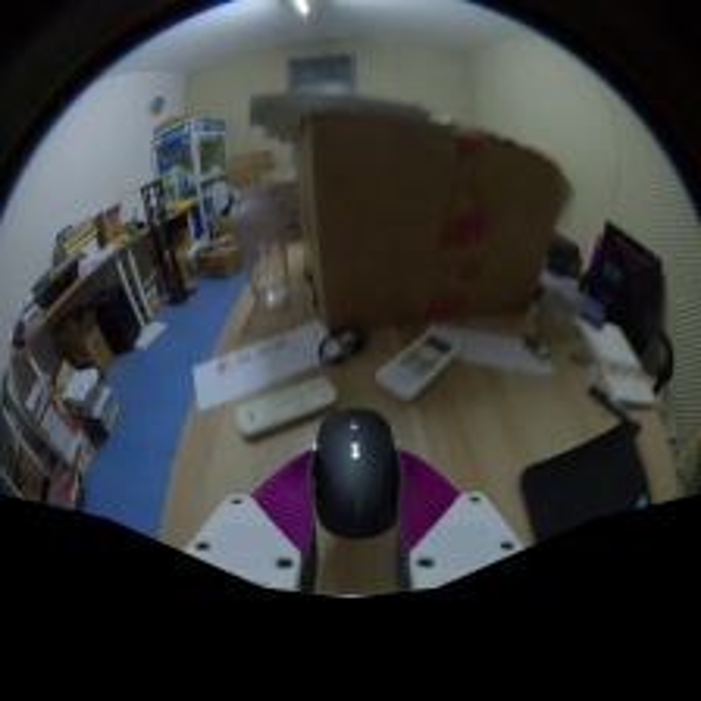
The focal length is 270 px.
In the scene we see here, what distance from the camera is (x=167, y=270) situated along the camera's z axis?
6.255 ft

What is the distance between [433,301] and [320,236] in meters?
0.20

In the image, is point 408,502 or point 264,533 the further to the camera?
point 408,502

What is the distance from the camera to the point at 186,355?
4.877 feet

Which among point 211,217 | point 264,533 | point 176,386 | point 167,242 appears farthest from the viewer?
point 211,217

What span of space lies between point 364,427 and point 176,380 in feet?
5.08

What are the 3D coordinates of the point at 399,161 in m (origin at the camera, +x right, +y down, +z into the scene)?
(0.056, -0.221, 0.261)

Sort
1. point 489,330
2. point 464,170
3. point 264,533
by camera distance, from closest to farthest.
point 264,533 → point 464,170 → point 489,330

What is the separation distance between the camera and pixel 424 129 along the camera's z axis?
23.5cm

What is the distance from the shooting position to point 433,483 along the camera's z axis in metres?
0.11

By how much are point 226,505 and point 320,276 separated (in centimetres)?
31.0

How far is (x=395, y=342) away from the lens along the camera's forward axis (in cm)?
39.6

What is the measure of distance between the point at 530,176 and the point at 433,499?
1.420 ft

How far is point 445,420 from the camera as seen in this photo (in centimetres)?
28.9

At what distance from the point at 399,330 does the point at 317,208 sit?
0.22m

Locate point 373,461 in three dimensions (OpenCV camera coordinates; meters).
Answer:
(0.012, 0.057, 0.133)

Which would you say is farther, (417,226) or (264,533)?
(417,226)

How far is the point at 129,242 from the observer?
1.41 meters

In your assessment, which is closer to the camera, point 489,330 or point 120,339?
point 489,330

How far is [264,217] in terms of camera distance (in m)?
0.37

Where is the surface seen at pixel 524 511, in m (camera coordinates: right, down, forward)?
(0.171, 0.159, 0.191)

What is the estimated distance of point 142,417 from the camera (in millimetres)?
1104
